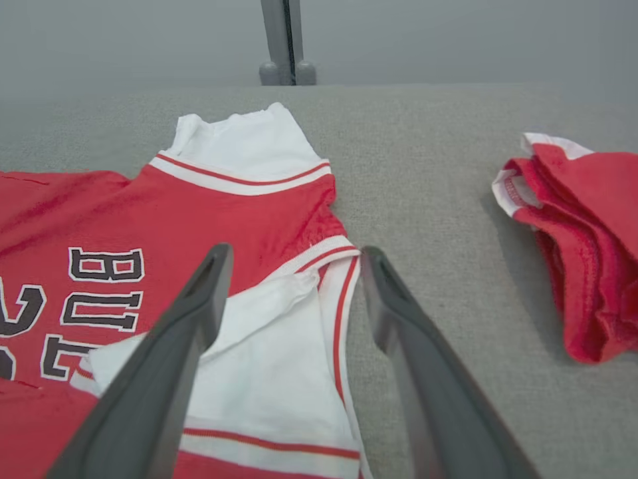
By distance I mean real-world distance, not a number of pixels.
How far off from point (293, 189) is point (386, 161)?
3.36 inches

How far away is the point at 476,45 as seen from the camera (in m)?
0.550

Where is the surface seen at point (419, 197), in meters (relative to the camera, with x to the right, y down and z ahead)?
(0.076, -0.033, 0.252)

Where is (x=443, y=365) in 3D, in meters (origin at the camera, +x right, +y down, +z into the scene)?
(0.026, 0.026, 0.069)

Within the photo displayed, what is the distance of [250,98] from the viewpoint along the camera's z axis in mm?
355

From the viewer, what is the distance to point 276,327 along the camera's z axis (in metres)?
0.194

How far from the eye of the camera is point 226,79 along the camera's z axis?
62.6cm

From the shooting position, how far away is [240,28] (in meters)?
0.555

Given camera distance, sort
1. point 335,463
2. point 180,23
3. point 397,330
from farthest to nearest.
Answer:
1. point 180,23
2. point 335,463
3. point 397,330

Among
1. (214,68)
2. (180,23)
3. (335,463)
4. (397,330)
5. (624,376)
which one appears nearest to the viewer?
(397,330)

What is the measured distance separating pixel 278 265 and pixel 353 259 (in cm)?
5.0

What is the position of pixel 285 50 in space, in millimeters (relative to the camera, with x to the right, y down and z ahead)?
(-61, -345, 583)

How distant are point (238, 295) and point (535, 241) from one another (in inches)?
8.05

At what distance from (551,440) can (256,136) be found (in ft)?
0.968

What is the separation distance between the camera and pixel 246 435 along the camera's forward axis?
166 mm

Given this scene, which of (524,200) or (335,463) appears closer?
(335,463)

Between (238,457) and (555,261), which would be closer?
(238,457)

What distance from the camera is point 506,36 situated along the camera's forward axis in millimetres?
533

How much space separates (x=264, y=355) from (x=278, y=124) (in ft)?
0.707

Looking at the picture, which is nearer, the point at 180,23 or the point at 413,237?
the point at 413,237

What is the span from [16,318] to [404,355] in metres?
0.261

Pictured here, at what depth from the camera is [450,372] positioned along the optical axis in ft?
0.223

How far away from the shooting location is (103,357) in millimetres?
172
